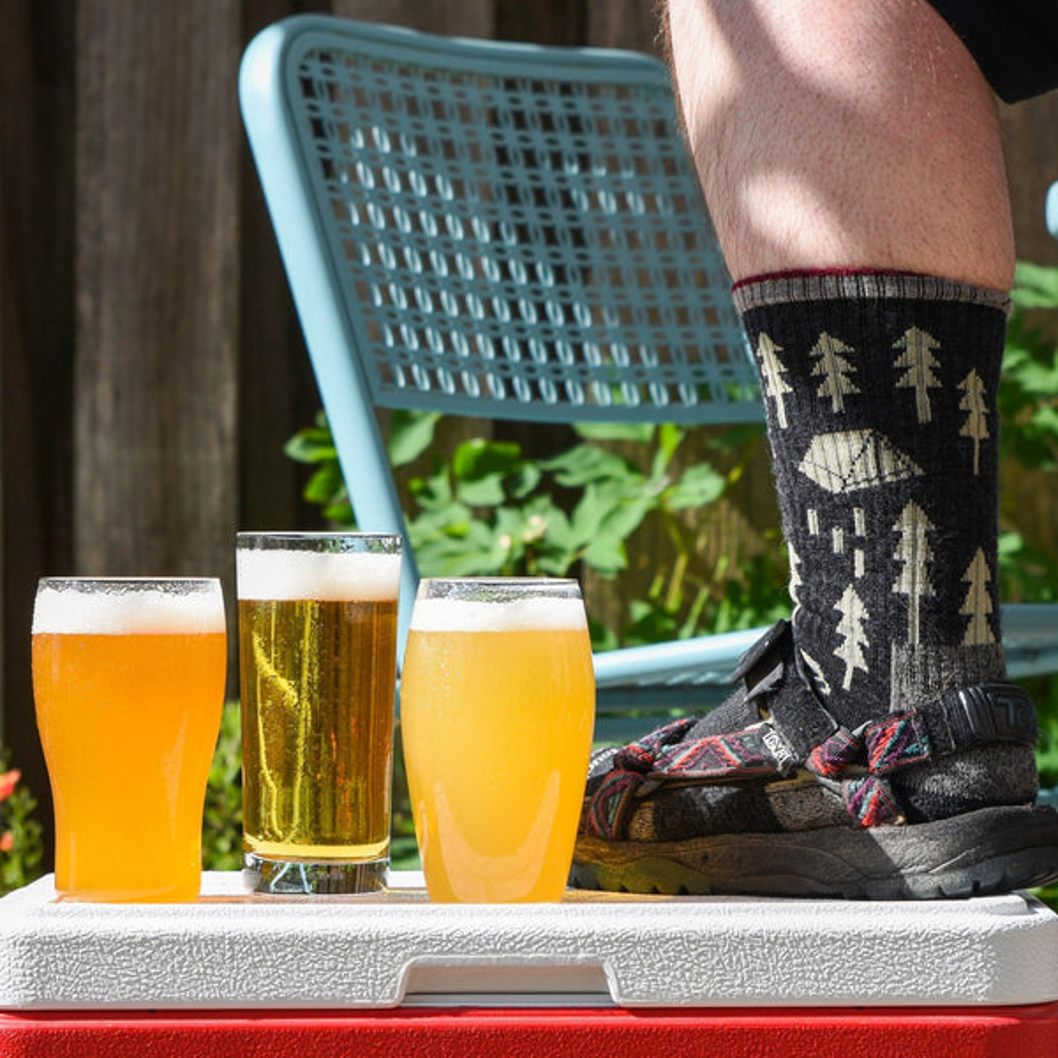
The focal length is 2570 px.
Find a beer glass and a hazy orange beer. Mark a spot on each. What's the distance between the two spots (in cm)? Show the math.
Beer glass: pixel (318, 706), depth ≈ 114.3 cm
Hazy orange beer: pixel (129, 730), depth ≈ 113.2 cm
Gap in the image plane ≈ 8.3 cm
Depth gap = 114.3 - 113.2 = 1.1 cm
Distance = sqrt(gap in the image plane^2 + depth gap^2) = sqrt(8.3^2 + 1.1^2) = 8.4 cm
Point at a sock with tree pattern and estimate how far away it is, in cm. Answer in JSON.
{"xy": [884, 476], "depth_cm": 120.8}
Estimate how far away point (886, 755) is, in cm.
119.7
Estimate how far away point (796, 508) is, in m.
1.237
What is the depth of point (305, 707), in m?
1.143
